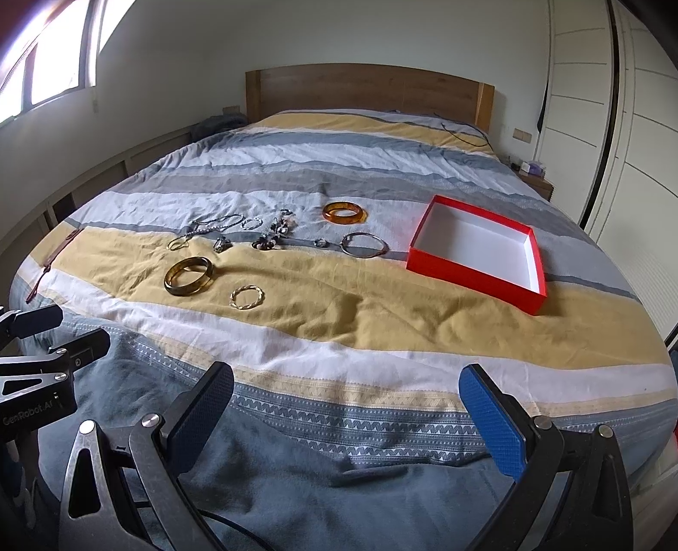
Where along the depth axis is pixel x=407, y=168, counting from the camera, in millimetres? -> 765
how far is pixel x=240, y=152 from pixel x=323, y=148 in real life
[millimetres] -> 333
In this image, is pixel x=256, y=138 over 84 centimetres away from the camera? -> yep
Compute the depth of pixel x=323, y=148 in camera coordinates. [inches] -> 37.3
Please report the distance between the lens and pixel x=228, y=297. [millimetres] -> 301
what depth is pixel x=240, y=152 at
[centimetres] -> 93.2
